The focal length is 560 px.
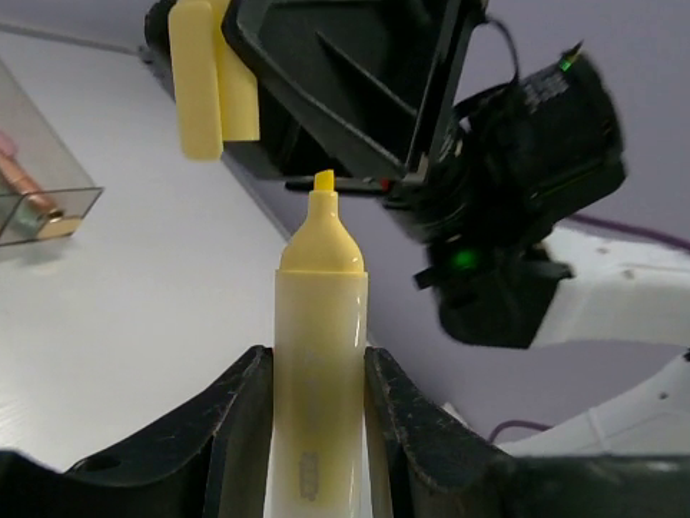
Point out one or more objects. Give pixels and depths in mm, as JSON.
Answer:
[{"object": "yellow uncapped marker", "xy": [321, 332], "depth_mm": 138}]

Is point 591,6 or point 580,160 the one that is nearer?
point 580,160

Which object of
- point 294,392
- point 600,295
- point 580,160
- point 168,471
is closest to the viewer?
point 168,471

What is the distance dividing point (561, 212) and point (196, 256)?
451mm

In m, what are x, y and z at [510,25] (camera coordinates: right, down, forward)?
(0.201, -0.284, 0.700)

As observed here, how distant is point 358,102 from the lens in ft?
0.622

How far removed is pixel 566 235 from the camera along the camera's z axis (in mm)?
344

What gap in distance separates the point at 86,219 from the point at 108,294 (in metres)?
0.091

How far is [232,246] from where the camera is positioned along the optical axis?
0.708m

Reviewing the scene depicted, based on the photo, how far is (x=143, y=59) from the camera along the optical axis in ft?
2.919

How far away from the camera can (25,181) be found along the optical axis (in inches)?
20.41

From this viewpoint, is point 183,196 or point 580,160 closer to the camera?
point 580,160

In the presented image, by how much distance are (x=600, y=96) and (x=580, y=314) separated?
0.416 feet

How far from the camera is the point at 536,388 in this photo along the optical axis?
76.9cm

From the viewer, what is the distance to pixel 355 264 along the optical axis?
0.141 metres

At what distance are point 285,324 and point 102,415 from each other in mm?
354

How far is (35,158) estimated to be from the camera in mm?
528

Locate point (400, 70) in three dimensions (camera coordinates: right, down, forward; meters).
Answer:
(0.020, -0.068, 0.207)
